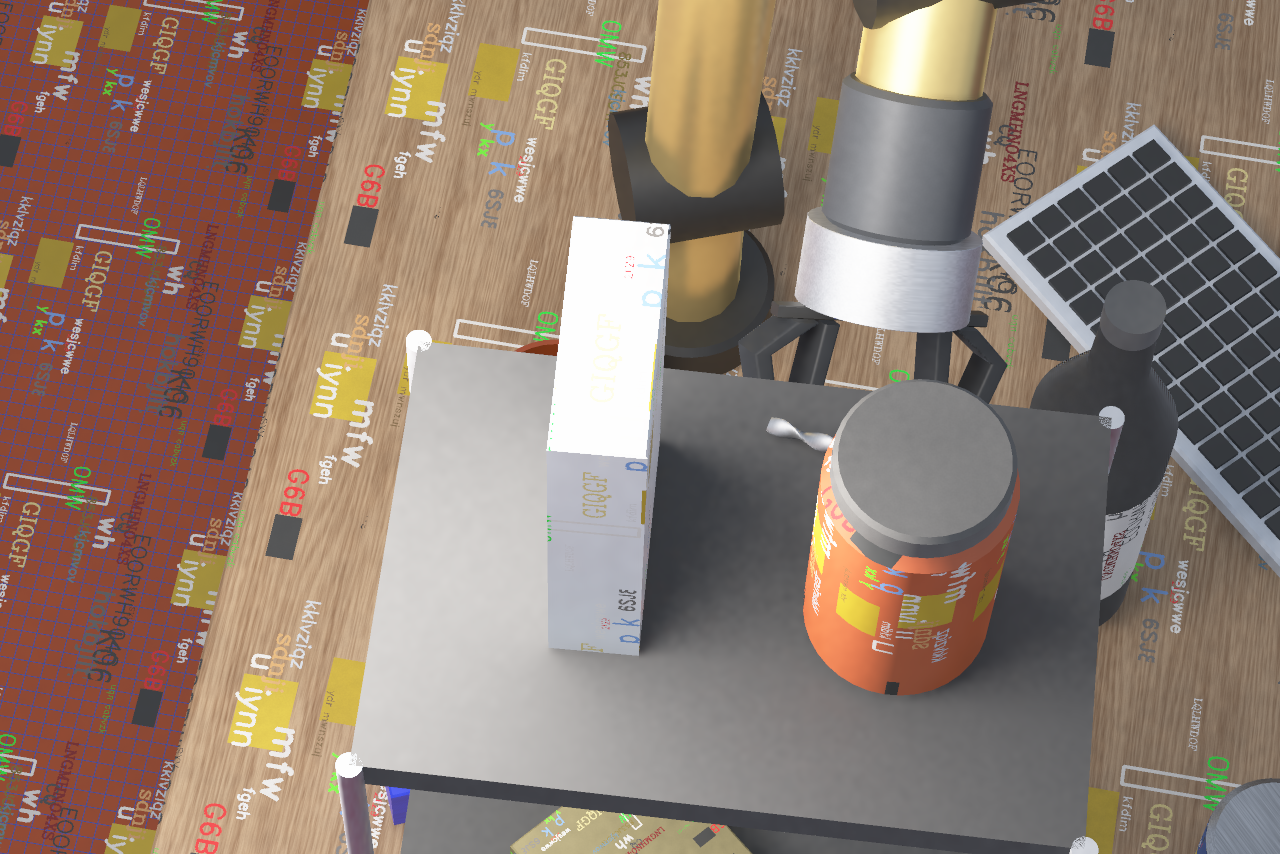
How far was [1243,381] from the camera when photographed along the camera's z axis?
2070 mm

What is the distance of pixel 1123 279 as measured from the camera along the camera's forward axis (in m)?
2.103

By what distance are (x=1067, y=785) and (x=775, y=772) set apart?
112mm

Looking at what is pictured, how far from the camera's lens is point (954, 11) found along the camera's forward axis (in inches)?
63.29

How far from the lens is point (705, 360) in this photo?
2060mm

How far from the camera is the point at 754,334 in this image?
165.9 cm

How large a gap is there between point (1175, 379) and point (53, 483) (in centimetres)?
114.2

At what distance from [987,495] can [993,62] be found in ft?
3.037

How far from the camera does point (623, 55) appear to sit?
218.5cm

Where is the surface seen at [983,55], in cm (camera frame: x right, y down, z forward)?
(15.3, -16.5, 162.5)

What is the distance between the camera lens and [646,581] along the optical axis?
1.430 metres

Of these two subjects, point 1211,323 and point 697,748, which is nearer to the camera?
point 697,748

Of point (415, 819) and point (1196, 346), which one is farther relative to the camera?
point (1196, 346)

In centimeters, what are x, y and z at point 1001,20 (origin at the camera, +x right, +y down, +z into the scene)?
(21.8, -24.5, 220.2)

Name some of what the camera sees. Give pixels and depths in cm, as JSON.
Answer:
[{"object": "box", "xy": [605, 433], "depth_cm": 126.9}]

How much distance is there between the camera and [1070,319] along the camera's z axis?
2.090 meters

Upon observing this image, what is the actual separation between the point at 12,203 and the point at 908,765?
177.9 centimetres

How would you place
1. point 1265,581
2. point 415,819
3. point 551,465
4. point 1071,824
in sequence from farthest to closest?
point 1265,581 > point 415,819 > point 1071,824 > point 551,465
